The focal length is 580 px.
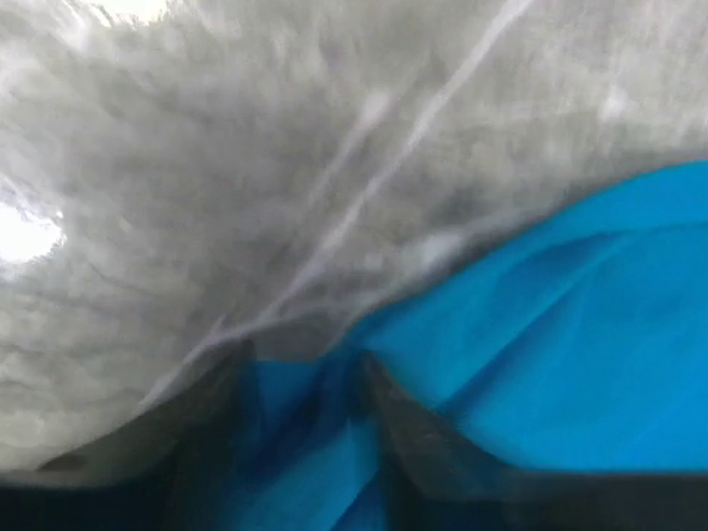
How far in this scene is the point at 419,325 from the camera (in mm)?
161

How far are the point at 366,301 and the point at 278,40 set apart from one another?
0.070 metres

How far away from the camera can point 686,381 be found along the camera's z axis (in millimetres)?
203

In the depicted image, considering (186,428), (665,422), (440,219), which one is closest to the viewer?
(186,428)

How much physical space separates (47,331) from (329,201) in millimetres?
75

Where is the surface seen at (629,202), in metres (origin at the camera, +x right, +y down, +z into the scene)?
(0.080, -0.018, 0.173)

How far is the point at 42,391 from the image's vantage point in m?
0.136

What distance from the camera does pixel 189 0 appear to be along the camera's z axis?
0.123m

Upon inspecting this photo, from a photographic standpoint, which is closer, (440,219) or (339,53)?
(339,53)

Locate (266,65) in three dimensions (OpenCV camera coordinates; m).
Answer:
(-0.020, -0.046, 0.133)

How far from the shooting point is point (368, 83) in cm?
14.2

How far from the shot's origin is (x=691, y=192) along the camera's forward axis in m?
0.178

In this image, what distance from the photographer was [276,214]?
14.4cm

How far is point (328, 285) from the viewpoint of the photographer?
0.154m

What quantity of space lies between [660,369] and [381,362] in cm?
11.7

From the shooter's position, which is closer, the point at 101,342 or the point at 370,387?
the point at 370,387

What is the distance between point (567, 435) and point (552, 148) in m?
0.094

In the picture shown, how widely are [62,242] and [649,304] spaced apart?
17.0cm

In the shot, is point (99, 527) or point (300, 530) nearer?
point (99, 527)

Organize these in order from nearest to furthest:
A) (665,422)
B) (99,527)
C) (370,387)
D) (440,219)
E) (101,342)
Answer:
(99,527) → (370,387) → (101,342) → (440,219) → (665,422)

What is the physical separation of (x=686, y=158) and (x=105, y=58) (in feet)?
0.551

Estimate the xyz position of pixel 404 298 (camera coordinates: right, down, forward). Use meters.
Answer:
(0.014, 0.009, 0.164)

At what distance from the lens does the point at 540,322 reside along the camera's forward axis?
17.1 cm
